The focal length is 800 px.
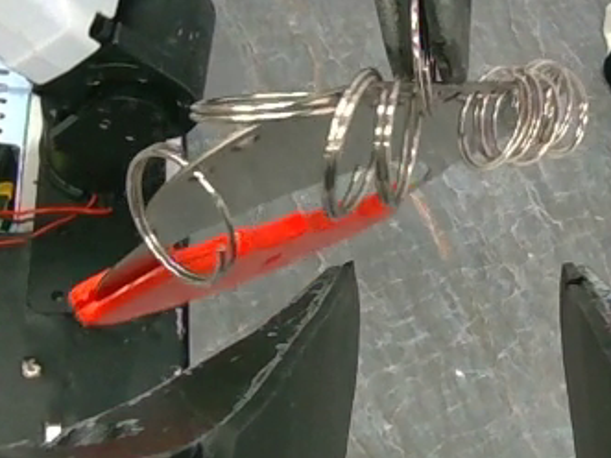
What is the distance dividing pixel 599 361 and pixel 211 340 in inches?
15.55

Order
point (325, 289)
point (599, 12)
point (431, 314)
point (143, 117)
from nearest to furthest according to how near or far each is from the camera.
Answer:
point (325, 289) < point (143, 117) < point (431, 314) < point (599, 12)

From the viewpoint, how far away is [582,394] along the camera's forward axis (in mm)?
113

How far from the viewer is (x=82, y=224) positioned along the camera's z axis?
0.488 metres

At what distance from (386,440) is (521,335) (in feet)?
0.387

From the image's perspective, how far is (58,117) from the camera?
0.435m

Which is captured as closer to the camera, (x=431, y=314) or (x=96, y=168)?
(x=96, y=168)

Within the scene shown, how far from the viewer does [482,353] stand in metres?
0.504

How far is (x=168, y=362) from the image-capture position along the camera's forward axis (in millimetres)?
469

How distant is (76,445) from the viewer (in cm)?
8.0

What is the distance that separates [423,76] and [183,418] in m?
0.080

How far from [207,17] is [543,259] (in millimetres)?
280

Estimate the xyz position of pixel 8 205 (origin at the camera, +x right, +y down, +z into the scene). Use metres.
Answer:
(-0.162, -0.014, 0.489)

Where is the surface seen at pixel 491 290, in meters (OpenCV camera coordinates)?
(0.126, 0.042, 0.526)

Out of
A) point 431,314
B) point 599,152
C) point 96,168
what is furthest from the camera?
point 599,152

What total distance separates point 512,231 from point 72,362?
0.952ft

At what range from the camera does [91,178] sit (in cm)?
47.0

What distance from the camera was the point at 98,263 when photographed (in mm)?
478

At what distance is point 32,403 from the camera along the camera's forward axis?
0.444 meters

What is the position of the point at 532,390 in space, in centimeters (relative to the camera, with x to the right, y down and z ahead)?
(14.5, 10.4, 49.9)

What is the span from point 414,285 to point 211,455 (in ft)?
1.489

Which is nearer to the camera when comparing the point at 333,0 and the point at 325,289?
the point at 325,289

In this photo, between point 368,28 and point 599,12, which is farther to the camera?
point 599,12
